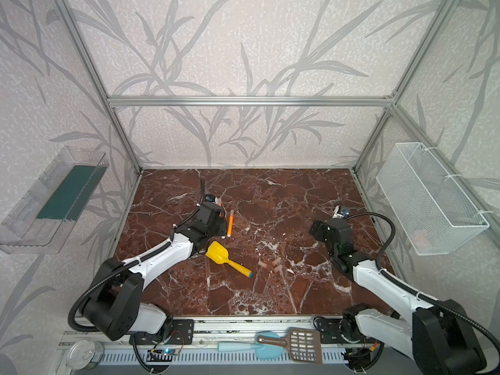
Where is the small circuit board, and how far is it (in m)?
(166, 354), 0.714 m
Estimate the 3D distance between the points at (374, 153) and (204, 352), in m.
1.12
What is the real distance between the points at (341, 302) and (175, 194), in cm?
83.0
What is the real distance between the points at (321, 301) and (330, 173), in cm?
66.2
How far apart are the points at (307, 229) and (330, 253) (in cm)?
30.1
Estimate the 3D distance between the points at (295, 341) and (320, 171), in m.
0.81
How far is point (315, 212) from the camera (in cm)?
106.0
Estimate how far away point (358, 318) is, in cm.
63.4
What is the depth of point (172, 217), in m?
1.04
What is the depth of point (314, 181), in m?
1.18
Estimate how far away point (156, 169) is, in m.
1.24
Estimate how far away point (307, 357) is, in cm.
71.2
